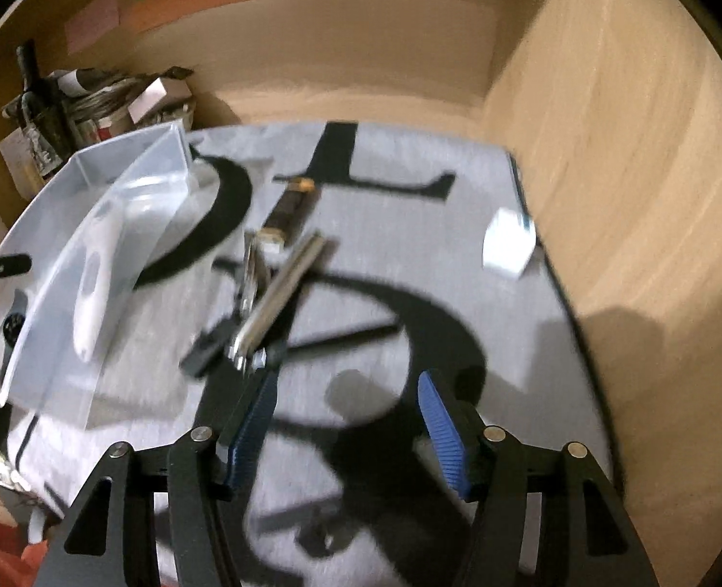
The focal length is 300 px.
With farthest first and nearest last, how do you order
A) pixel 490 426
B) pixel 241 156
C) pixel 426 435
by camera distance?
1. pixel 241 156
2. pixel 426 435
3. pixel 490 426

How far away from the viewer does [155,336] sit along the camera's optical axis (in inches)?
6.27

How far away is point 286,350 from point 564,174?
0.243m

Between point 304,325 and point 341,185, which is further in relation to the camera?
point 341,185

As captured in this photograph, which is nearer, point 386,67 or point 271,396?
point 271,396

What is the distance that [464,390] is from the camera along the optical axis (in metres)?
0.150

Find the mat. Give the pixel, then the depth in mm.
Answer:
[450,253], 215 mm

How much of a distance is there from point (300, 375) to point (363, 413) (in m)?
0.039

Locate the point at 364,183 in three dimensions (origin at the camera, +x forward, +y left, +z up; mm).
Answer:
(266, -4, 103)

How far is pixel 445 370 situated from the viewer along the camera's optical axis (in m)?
0.158

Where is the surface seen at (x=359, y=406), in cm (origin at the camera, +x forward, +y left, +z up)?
(14.4, 0.0, -5.7)

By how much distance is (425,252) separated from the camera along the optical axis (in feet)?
0.703

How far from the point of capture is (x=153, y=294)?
17.9cm

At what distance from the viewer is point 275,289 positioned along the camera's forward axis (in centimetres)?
17.3

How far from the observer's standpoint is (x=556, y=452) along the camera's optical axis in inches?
2.58

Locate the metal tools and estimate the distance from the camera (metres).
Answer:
[276, 292], 0.172 metres

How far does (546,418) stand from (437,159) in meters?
0.267

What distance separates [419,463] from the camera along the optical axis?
0.126 metres

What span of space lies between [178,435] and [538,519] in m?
0.201
